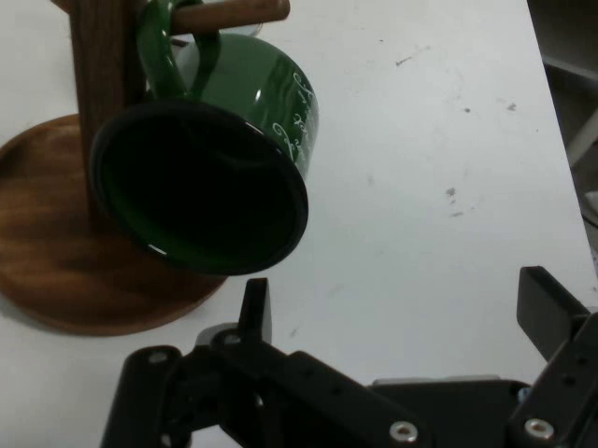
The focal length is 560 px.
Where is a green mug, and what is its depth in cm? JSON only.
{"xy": [198, 170], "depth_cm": 31.1}
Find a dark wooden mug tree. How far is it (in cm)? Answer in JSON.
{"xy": [73, 274], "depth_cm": 29.6}
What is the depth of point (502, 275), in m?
0.369
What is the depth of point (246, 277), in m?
0.328
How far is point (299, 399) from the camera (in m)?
0.108
